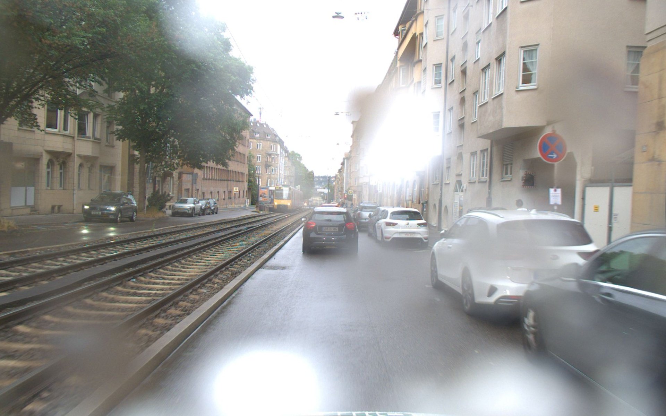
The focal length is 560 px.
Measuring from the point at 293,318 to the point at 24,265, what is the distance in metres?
8.38

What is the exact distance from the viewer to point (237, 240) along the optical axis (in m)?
23.1

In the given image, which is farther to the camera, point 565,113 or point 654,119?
point 565,113

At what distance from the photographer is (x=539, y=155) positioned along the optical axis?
10.9 meters

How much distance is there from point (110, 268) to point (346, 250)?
7.18 m

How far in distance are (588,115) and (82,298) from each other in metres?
13.0

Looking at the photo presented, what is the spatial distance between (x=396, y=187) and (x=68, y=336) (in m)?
51.3

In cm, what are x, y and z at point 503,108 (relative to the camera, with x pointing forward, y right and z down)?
(1876, 551, -307)

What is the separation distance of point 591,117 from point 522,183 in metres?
2.97

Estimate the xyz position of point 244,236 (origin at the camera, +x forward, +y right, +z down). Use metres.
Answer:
(24.97, -4.19, 1.36)

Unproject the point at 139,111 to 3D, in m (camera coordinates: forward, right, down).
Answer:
(36.98, -13.11, -5.85)

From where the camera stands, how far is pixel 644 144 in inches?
468

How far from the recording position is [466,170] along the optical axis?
90.3 ft

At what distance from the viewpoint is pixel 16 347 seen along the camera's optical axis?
6.17 m

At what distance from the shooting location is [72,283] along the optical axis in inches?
388

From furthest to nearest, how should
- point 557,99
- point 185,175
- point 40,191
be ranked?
point 185,175, point 40,191, point 557,99

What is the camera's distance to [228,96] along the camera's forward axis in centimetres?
3766

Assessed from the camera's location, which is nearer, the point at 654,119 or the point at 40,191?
the point at 654,119

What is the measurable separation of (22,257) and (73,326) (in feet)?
24.9

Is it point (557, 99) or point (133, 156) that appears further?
point (133, 156)

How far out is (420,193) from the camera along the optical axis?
4144 centimetres

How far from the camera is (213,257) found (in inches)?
654

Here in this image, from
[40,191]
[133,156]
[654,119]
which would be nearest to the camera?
[654,119]
